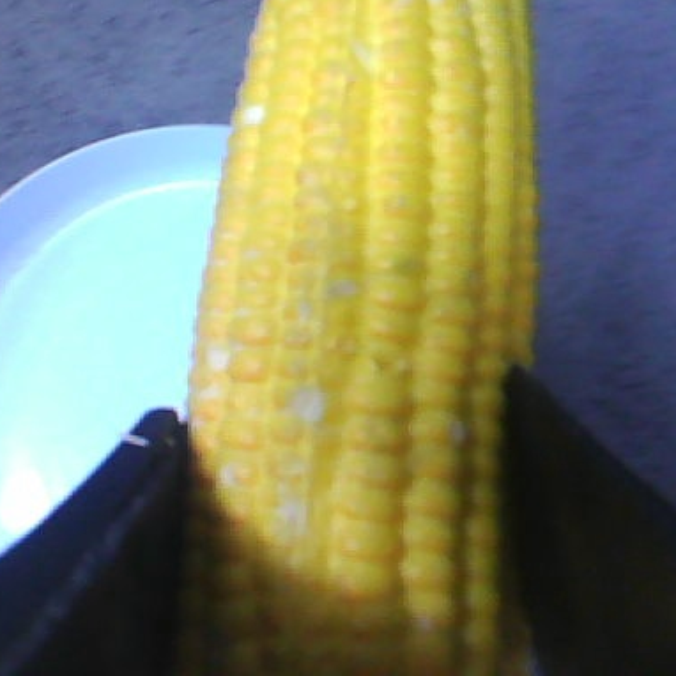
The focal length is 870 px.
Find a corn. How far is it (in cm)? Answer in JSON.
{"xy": [367, 296], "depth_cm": 9.9}
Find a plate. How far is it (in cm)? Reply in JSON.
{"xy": [48, 330], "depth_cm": 28.9}
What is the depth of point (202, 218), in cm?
29.7
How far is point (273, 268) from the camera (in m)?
0.103
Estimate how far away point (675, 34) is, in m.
0.310
